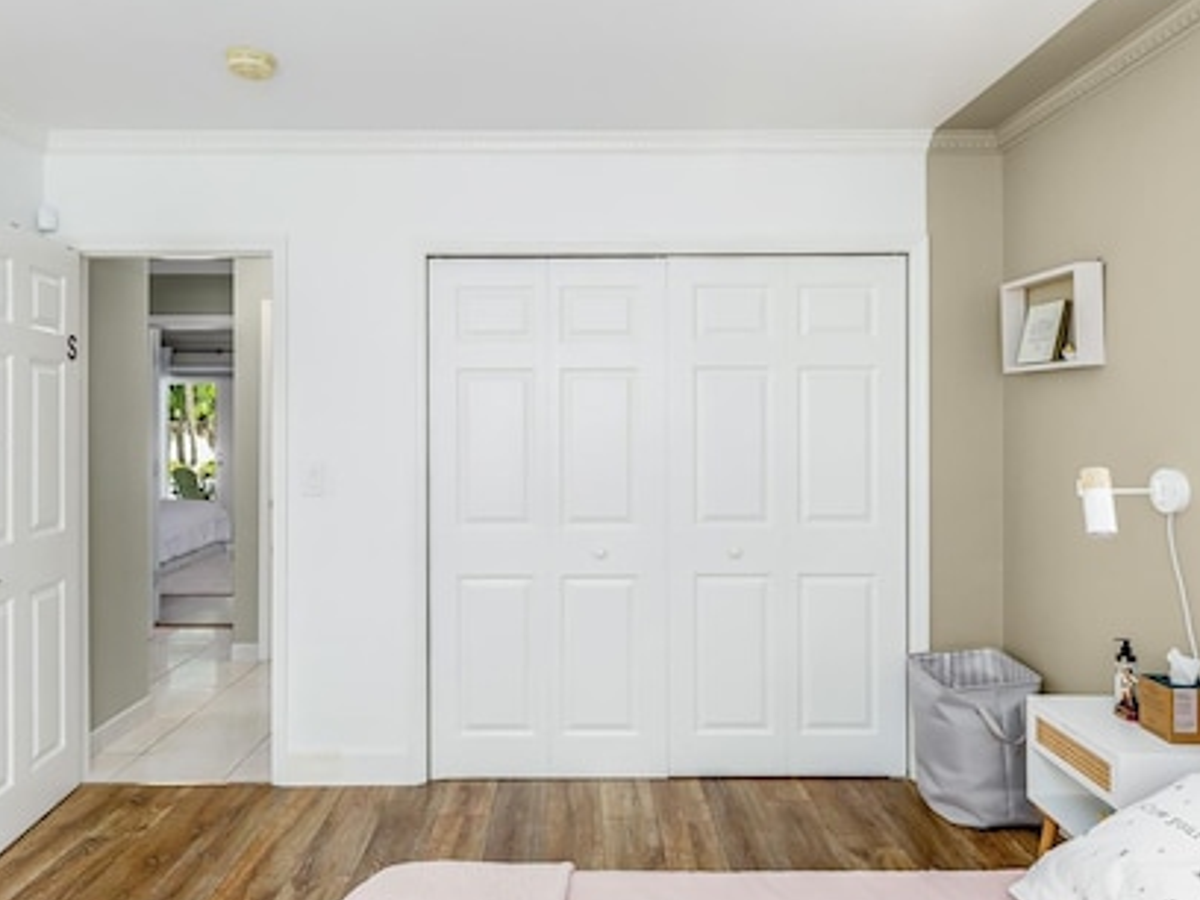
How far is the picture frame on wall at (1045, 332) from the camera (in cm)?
300.4
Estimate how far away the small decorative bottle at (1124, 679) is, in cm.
246.5
